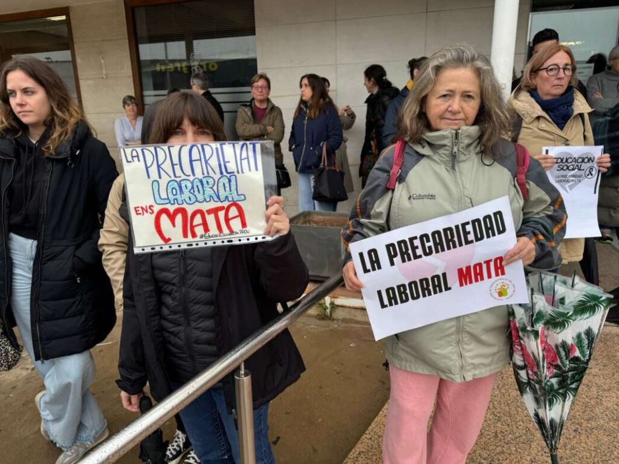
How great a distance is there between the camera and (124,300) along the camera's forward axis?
1.77 m

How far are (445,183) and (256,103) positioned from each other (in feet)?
14.9

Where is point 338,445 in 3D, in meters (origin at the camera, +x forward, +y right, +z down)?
(2.77, 0.17, 1.26)

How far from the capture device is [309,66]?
650cm

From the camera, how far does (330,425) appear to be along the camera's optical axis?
2926 millimetres

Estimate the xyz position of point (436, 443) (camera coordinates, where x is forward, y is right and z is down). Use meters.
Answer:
(1.87, 0.51, 0.84)

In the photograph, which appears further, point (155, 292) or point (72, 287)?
point (72, 287)

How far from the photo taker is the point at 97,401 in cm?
331

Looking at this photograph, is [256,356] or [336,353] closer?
[256,356]

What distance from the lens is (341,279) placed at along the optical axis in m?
1.97

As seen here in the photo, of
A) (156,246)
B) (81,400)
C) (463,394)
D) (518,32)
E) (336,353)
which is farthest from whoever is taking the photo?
(518,32)

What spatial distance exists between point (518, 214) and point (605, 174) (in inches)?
76.8

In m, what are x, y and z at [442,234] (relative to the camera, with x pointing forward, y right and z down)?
(1.57, 0.44, 0.01)

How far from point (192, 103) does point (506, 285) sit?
1.24 metres

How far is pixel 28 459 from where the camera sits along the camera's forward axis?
2.80 m

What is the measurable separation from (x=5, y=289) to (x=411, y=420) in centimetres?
195

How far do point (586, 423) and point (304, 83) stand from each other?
4034 millimetres

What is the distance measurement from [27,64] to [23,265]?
0.94m

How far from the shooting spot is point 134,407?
1887mm

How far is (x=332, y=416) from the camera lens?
2.99 meters

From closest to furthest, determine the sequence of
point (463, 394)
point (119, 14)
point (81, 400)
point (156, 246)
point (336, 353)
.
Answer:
point (156, 246) → point (463, 394) → point (81, 400) → point (336, 353) → point (119, 14)

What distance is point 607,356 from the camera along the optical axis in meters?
3.00
